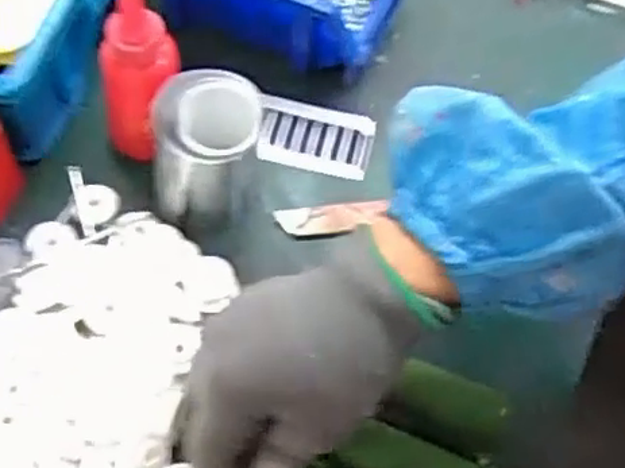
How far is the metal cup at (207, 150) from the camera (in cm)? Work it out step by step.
Edges: (206, 69), (206, 231)
Actual size ~ 9.4 cm
Size in the image = 231 - 69 = 162 px
Focal length ~ 820 px
Distance from the camera = focal length * actual size / size in the image = 820 * 9.4 / 162 = 47.6 cm
